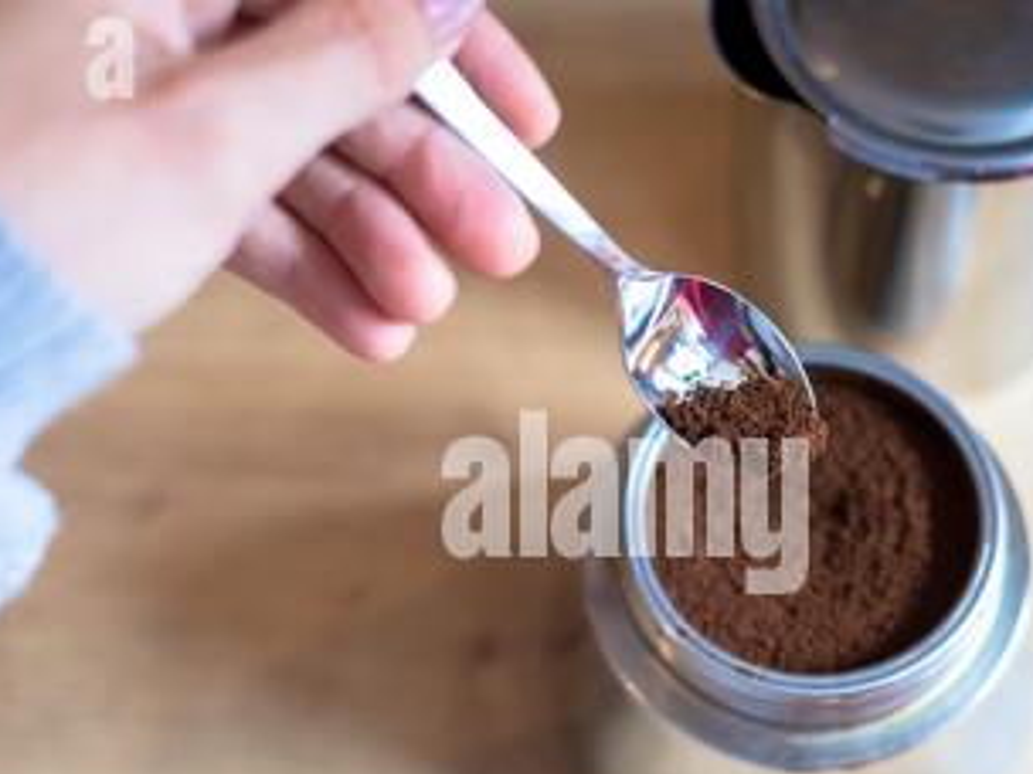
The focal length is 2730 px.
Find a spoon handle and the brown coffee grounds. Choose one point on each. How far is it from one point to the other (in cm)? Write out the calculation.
Spoon handle: pixel (518, 164), depth ≈ 48.9 cm
Brown coffee grounds: pixel (851, 544), depth ≈ 49.7 cm
Gap in the image plane ≈ 9.1 cm
Depth gap = 49.7 - 48.9 = 0.8 cm
Total distance = √(gap in the image plane² + depth gap²) = √(9.1² + 0.8²) = 9.1 cm
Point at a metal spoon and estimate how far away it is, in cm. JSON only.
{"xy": [647, 300], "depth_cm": 49.9}
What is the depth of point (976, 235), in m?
0.538
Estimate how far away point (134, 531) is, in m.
0.574
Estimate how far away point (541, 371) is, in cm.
59.1
